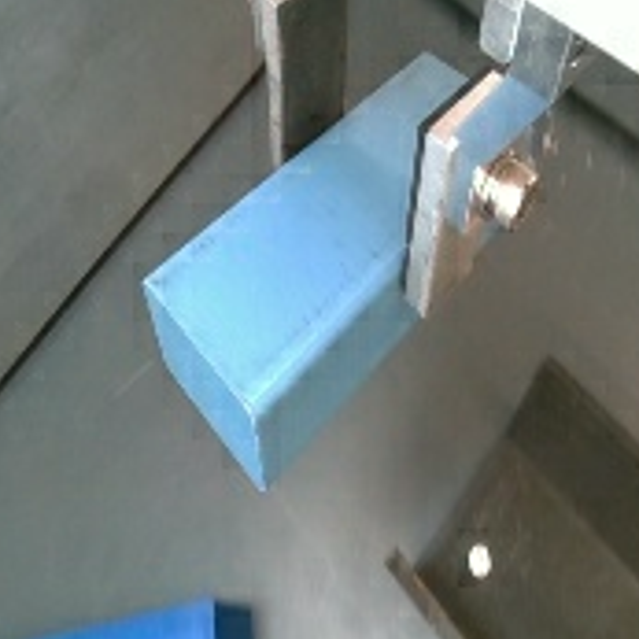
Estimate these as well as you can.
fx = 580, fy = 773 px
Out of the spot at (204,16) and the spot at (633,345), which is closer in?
The spot at (633,345).
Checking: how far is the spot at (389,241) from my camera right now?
13.9 centimeters.
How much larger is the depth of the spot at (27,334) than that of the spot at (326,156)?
22.7 centimeters.
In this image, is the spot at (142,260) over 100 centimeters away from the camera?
No.
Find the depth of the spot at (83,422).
36.5 centimeters.
